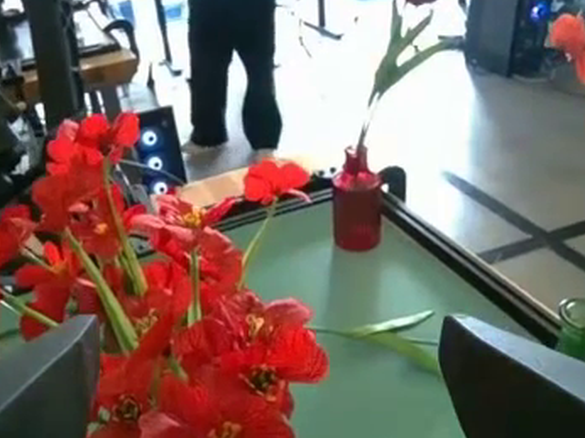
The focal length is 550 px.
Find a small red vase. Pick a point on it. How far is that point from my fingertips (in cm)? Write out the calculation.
Where the fingertips would meet: at (284, 344), depth ≈ 10.9 cm
Small red vase: at (357, 181), depth ≈ 65.0 cm
Ahead = object depth − fingertip depth = 65.0 − 10.9 = 54.1 cm
Right of the fingertips ≈ 13.9 cm
Down from the fingertips ≈ -10.0 cm
Straight-line distance = √(ahead² + right² + down²) = √(54.1² + 13.9² + (-10.0)²) = 56.7 cm
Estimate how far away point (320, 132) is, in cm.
309.1
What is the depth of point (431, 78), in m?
3.535
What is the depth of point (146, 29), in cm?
404.9
